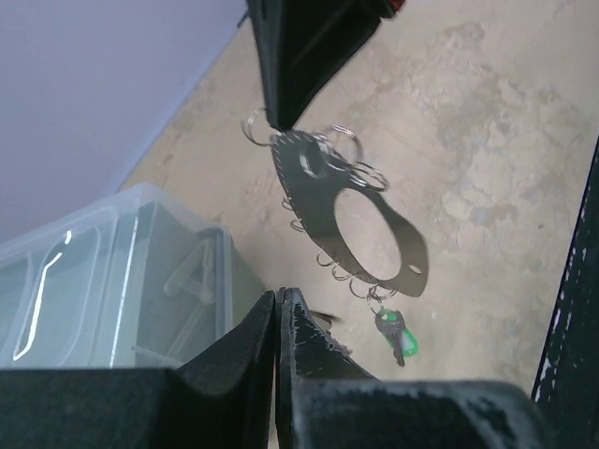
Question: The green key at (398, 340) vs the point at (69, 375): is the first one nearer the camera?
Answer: no

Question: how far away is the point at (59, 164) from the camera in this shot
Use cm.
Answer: 69.4 centimeters

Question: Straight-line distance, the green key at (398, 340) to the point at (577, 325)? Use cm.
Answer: 15.5 centimeters

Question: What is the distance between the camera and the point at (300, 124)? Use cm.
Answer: 63.2 centimeters

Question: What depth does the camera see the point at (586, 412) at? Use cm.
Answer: 30.4 centimeters

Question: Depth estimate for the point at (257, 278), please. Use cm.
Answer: 48.0 centimeters

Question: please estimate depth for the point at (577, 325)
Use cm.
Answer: 33.9 centimeters

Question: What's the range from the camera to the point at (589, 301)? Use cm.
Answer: 34.4 centimeters

